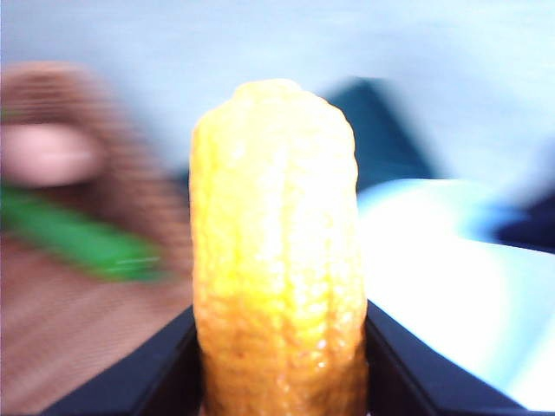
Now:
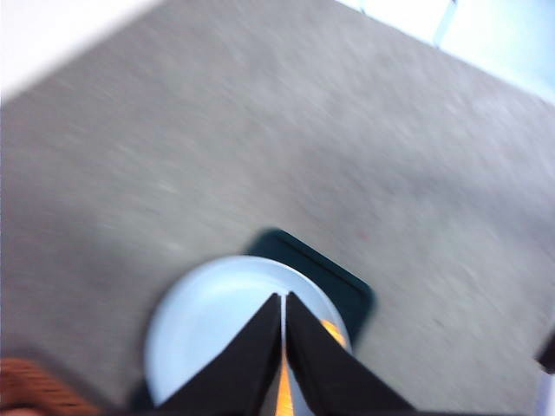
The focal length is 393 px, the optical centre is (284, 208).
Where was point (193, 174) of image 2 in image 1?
out of view
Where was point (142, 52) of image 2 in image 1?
out of view
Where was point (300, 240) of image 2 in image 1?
[394, 103]
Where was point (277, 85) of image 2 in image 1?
out of view
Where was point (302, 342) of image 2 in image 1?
on the gripper
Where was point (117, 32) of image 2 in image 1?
out of view
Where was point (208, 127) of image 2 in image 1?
out of view
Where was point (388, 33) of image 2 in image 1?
out of view
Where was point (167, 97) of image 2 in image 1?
out of view
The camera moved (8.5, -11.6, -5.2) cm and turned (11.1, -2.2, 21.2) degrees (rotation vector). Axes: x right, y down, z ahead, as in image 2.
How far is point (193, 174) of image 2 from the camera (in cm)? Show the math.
Match in image 1: out of view, so can't triangulate
Depth: about 55.0 cm
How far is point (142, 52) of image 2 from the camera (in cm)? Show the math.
Match in image 1: out of view, so can't triangulate
Depth: about 67.2 cm
